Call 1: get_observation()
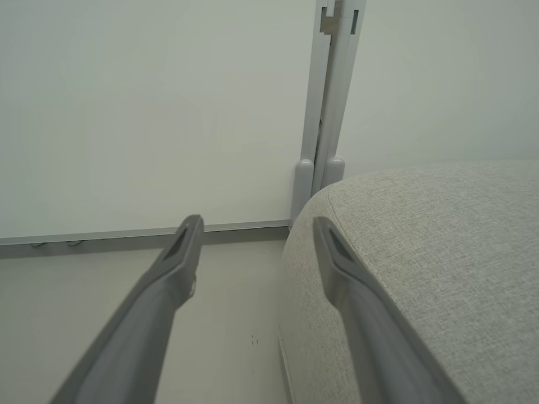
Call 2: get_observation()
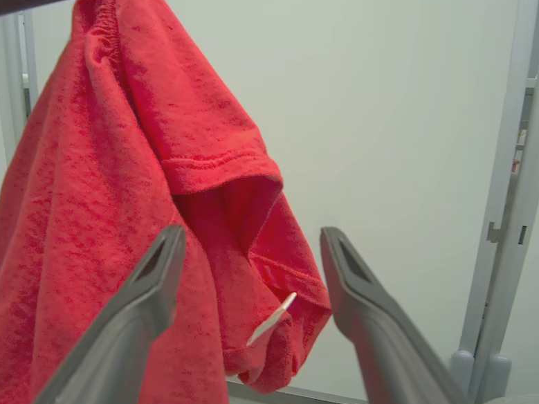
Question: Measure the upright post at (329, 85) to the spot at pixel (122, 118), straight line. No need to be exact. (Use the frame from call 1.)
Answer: 15 inches

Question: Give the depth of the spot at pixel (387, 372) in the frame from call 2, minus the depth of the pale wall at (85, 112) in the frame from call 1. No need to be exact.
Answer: -15 inches

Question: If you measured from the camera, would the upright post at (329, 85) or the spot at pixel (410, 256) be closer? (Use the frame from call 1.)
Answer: the spot at pixel (410, 256)

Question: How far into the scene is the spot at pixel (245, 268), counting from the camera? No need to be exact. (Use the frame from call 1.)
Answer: 25 inches

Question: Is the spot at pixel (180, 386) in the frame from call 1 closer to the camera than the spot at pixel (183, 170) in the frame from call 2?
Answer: no

